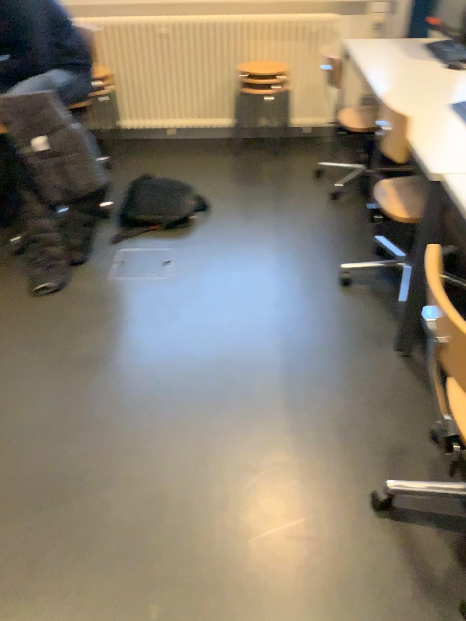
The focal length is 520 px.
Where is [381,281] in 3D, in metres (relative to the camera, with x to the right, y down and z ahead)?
(0.70, -0.11, 2.43)

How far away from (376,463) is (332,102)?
117 inches

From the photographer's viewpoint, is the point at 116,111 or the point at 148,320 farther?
the point at 116,111

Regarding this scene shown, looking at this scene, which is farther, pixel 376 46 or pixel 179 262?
pixel 376 46

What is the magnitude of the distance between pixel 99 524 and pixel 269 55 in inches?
130

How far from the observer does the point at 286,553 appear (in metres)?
1.39

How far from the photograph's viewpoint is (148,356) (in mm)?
2037

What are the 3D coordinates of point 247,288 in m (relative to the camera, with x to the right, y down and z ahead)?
(0.07, -0.07, 2.41)

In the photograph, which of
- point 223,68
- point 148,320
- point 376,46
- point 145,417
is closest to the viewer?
point 145,417

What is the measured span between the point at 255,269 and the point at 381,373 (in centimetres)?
86

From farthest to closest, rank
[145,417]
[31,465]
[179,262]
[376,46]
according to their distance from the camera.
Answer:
[376,46] > [179,262] > [145,417] > [31,465]

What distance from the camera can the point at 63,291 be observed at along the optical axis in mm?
2400

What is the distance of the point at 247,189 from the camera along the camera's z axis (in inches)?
129

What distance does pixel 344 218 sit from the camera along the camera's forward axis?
116 inches

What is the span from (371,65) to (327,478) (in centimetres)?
246

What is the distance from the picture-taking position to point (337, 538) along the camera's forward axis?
1425 millimetres

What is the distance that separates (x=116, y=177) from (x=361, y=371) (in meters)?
2.52

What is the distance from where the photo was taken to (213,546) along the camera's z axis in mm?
1415

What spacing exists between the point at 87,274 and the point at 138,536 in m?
1.40

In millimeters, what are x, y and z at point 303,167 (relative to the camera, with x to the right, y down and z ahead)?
(488, -933, 3549)

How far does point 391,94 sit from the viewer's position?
264 centimetres

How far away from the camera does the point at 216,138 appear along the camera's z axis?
396cm
